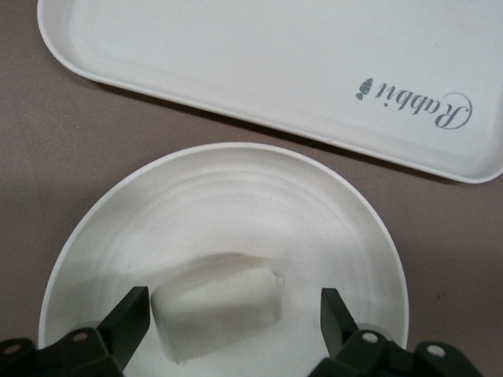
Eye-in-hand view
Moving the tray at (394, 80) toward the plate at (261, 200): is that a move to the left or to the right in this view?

left

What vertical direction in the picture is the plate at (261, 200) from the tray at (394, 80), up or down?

down

